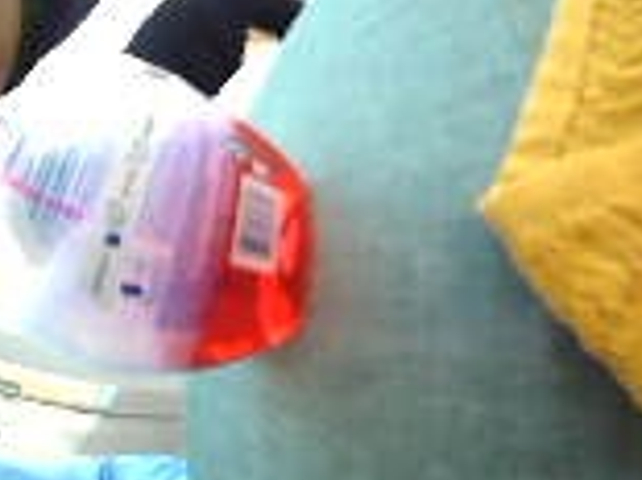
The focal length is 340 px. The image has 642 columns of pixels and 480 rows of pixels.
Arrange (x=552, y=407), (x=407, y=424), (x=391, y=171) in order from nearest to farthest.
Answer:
(x=552, y=407), (x=407, y=424), (x=391, y=171)

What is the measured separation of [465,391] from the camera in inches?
3.28

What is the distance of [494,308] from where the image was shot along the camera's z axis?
84mm

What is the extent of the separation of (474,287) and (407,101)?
0.080 meters

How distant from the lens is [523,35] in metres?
0.087

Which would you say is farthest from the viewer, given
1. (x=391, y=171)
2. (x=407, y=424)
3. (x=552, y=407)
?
(x=391, y=171)

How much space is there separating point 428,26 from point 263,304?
0.135m

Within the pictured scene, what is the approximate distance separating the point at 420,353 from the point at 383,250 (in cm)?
3.9

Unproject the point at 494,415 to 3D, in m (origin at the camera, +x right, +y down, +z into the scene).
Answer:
(0.043, 0.048, 0.075)

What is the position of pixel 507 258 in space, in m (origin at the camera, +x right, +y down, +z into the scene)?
(0.050, 0.007, 0.085)

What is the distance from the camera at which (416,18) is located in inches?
5.21

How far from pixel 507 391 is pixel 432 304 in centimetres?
3.5

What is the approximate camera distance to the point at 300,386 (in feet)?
0.440

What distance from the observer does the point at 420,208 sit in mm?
111

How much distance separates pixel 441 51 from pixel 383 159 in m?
0.051

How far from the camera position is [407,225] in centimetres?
11.4

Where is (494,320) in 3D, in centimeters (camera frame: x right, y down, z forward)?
(4.5, 2.4, 8.3)

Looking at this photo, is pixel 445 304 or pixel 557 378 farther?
pixel 445 304

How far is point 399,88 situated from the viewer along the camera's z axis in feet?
0.433

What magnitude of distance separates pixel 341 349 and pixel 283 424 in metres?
0.048

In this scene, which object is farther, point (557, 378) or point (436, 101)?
point (436, 101)

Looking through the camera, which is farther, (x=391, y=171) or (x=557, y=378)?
(x=391, y=171)

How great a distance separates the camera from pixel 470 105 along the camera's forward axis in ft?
0.335
